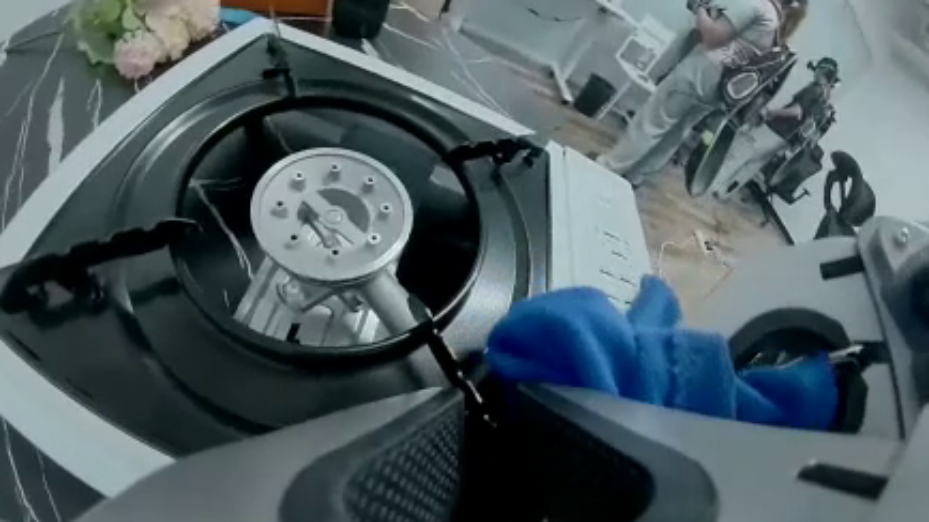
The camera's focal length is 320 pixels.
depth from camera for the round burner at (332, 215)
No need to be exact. ~134 mm
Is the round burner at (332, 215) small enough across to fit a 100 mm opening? Yes
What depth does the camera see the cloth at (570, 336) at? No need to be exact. ~90 mm
